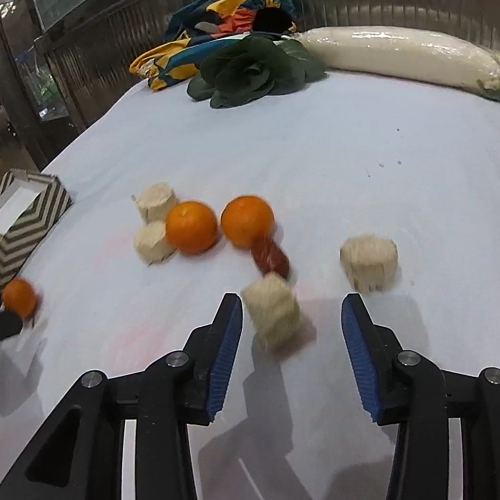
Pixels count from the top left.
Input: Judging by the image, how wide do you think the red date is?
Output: 1.6 cm
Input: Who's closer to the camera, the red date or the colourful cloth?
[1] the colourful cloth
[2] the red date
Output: [2] the red date
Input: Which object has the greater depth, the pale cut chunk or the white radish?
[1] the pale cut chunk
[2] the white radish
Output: [2] the white radish
